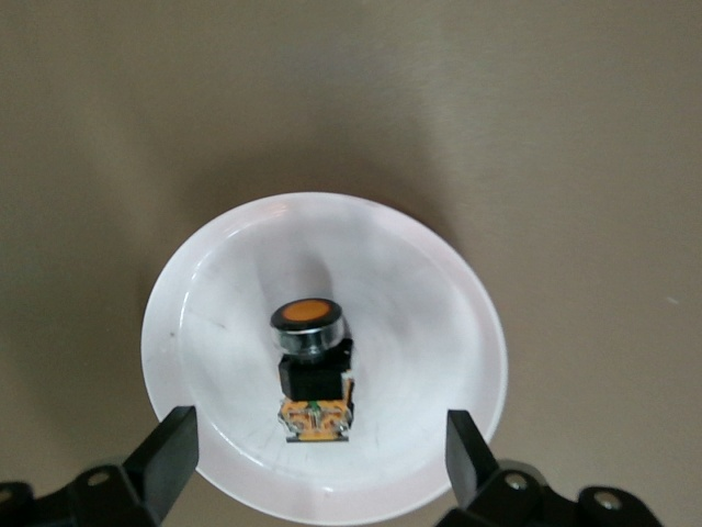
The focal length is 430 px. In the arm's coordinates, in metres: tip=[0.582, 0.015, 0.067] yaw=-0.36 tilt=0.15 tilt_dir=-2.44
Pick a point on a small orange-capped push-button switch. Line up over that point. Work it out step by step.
Small orange-capped push-button switch: pixel (310, 370)
Going straight down, the gripper lands at: (334, 378)
Gap right in the picture ≈ -0.011 m
Gap up in the picture ≈ 0.004 m
Picture right, in the arm's axes = (cos(yaw), sin(yaw)) = (cos(-0.36), sin(-0.36)) = (0.936, -0.352)
Picture up, in the arm's axes = (-sin(yaw), cos(yaw)) = (0.352, 0.936)
Move = gap right × picture right + gap up × picture up = -0.011 × (0.936, -0.352) + 0.004 × (0.352, 0.936) = (-0.009, 0.008) m
New position = tip + move = (0.582, 0.015) + (-0.009, 0.008) = (0.573, 0.023) m
Length of the move = √((-0.009)² + 0.008²) = 0.012 m
Lined up to begin with (within 0.02 m)? 0.012 < 0.02, so yes
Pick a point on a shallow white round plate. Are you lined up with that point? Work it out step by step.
Shallow white round plate: pixel (208, 286)
Going straight down, the gripper lands at: (334, 378)
Gap right in the picture ≈ -0.068 m
Gap up in the picture ≈ 0.035 m
Picture right, in the arm's axes = (cos(yaw), sin(yaw)) = (cos(-0.36), sin(-0.36)) = (0.936, -0.352)
Picture up, in the arm's axes = (-sin(yaw), cos(yaw)) = (0.352, 0.936)
Move = gap right × picture right + gap up × picture up = -0.068 × (0.936, -0.352) + 0.035 × (0.352, 0.936) = (-0.051, 0.057) m
New position = tip + move = (0.582, 0.015) + (-0.051, 0.057) = (0.531, 0.072) m
Length of the move = √((-0.051)² + 0.057²) = 0.076 m
Lined up (within 0.02 m)? 0.076 ≥ 0.02, so no
